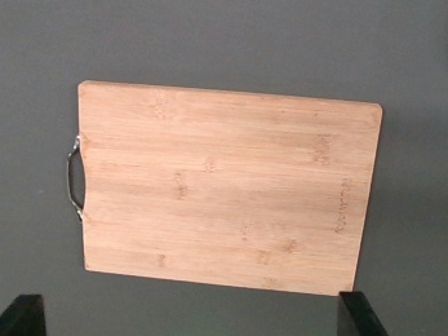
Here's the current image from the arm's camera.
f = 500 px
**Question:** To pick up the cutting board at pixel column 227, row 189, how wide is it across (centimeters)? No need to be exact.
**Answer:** 33 centimeters

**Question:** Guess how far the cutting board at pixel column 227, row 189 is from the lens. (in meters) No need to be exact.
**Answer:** 0.57 meters

